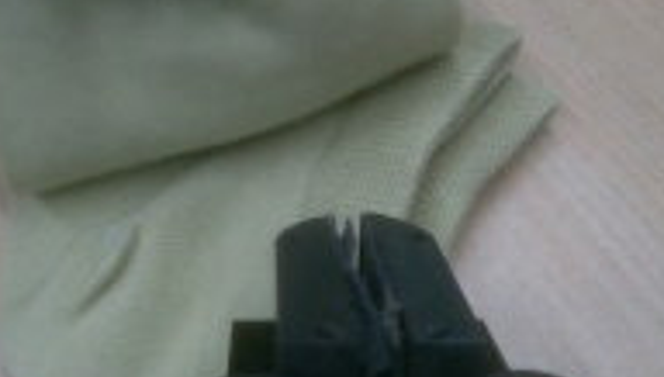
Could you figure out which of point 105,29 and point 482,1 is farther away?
Probably point 482,1.

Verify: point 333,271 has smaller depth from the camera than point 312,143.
Yes

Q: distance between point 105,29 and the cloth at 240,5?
I get 2.4 centimeters.

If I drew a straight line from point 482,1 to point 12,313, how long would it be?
My estimate is 10.9 centimeters.

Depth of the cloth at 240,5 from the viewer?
Its depth is about 12.2 centimeters.

